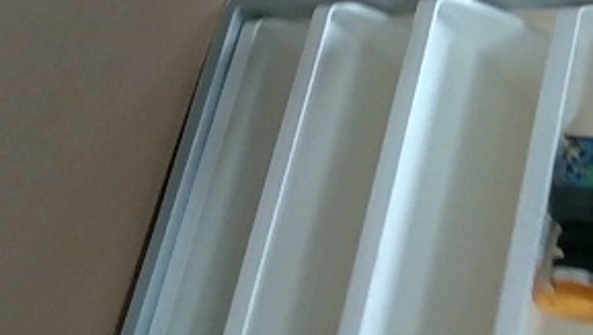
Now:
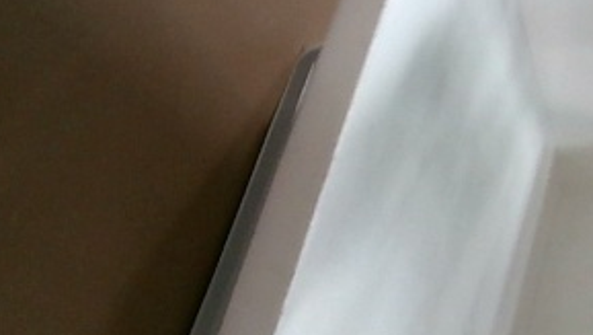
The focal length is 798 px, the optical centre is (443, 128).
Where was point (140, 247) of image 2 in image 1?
[47, 194]
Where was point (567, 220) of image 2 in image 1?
[488, 120]
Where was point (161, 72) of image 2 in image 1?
[30, 27]
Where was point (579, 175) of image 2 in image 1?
[499, 71]
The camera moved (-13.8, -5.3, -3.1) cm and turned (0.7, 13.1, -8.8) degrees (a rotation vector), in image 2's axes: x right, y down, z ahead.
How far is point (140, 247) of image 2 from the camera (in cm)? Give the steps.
Match in image 1: (47, 194)
Lens distortion: small
With the camera's turn undone = (47, 194) rotated by (-0.7, -13.1, 8.8) degrees = (-222, 128)
Parallax in x = -222 - 140 = -362 px
Pixels from centre = -222 - 443 = -665 px
Depth = (focal length * move right - pixels from centre * move ahead) / parallax = (798 * (-13.8) - (-665) * (-3.1)) / (-362) = (-11012.4 - 2061.5) / (-362) = -13073.9 / (-362) = 36.1 cm
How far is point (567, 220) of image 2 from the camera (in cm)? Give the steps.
Match in image 1: (488, 120)
Lens distortion: small
With the camera's turn undone = (488, 120) rotated by (-0.7, -13.1, 8.8) degrees = (305, 123)
Parallax in x = 305 - 567 = -262 px
Pixels from centre = 305 - 443 = -138 px
Depth = (focal length * move right - pixels from centre * move ahead) / parallax = (798 * (-13.8) - (-138) * (-3.1)) / (-262) = (-11012.4 - 427.8) / (-262) = -11440.2 / (-262) = 43.7 cm
